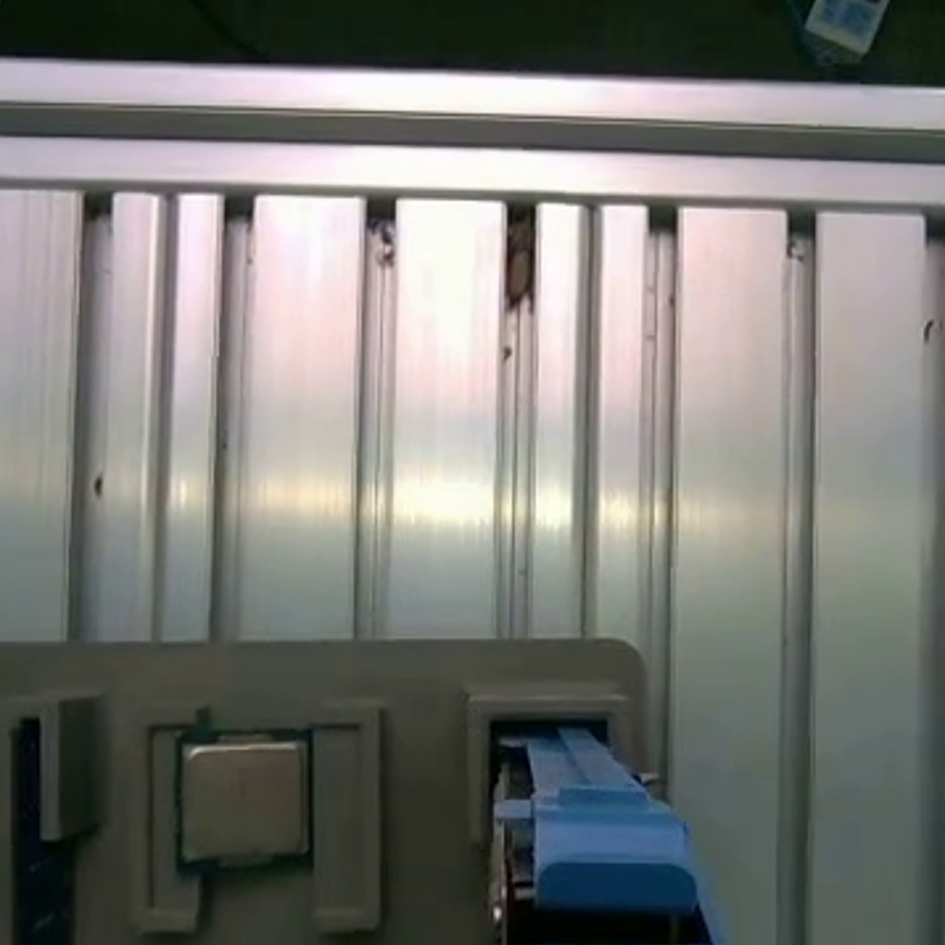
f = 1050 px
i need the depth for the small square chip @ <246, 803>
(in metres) 0.273 metres
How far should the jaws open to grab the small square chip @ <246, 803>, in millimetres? 32 millimetres
